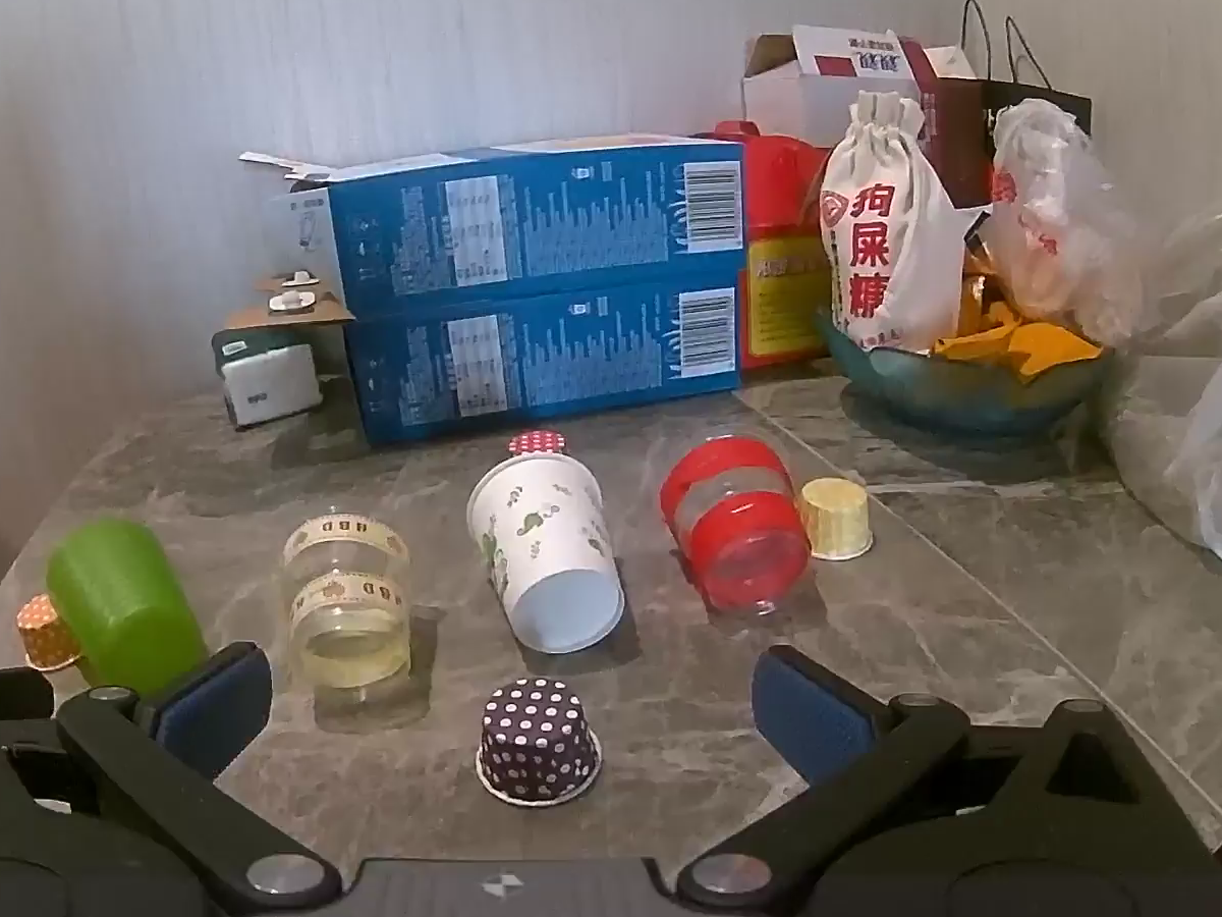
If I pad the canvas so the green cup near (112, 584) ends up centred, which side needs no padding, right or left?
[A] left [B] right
B
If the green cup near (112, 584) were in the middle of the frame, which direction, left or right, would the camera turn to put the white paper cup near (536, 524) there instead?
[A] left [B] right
B
